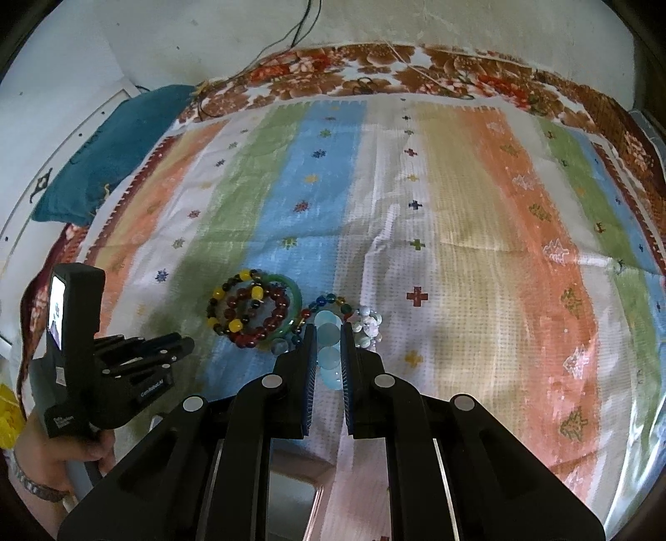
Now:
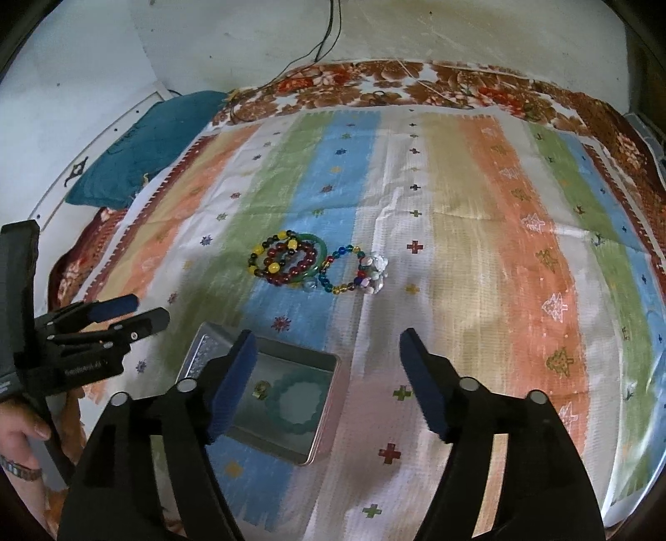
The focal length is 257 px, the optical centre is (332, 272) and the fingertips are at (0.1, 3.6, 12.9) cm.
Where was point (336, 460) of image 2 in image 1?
out of view
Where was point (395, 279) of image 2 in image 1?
[391, 344]
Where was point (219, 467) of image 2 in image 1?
out of view
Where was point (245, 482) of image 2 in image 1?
out of view
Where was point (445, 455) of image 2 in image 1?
out of view
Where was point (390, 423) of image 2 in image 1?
[380, 526]
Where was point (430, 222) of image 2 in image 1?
[436, 259]
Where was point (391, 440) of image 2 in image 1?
[384, 535]
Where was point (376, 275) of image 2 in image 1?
[366, 342]
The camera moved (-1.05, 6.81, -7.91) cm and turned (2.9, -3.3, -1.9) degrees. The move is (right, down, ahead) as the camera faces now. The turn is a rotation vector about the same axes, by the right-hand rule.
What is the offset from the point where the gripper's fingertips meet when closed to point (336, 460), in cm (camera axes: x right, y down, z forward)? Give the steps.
In image 1: out of view, so can't triangulate
Depth ≈ 18.5 cm
Right of the camera ≈ 0.4 cm
Down from the camera ≈ 17.0 cm
From the fingertips = (right, down, depth) − fingertips = (0.4, 17.0, 18.5) − (0.1, 3.6, 12.9) = (0.3, 13.4, 5.6) cm
Would closing now pinch that exact spot? no
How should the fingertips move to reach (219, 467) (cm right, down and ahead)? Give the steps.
In image 1: out of view, so can't triangulate
Depth ≈ 18.8 cm
Right of the camera ≈ -11.6 cm
Down from the camera ≈ 20.3 cm
From the fingertips = (right, down, depth) − fingertips = (-11.6, 20.3, 18.8) − (0.1, 3.6, 12.9) = (-11.7, 16.7, 5.9) cm
Would closing now pinch that exact spot? no
